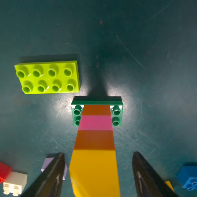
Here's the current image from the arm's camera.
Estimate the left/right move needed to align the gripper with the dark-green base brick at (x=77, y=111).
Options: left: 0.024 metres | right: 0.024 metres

left: 0.024 metres

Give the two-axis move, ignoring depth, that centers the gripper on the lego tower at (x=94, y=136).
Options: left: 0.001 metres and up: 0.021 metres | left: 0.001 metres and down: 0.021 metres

left: 0.001 metres and up: 0.021 metres

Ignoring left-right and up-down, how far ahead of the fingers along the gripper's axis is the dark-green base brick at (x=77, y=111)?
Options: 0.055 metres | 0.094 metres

0.055 metres

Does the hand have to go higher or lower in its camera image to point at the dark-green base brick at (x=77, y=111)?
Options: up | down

up

